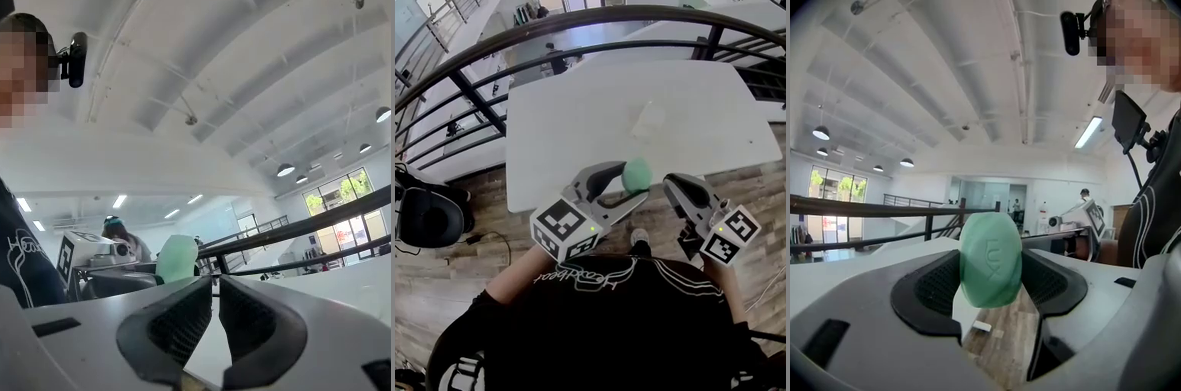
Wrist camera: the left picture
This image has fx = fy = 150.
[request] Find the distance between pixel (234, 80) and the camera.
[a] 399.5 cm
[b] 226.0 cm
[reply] b
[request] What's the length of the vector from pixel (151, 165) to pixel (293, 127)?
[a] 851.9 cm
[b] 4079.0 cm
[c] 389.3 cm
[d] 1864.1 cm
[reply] c
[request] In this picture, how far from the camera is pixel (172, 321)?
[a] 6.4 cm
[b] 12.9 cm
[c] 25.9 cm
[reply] a
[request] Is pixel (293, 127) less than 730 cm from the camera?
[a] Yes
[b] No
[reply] a
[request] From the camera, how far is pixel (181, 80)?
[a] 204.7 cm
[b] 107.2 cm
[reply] a
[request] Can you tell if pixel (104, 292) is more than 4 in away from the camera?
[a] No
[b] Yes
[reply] b
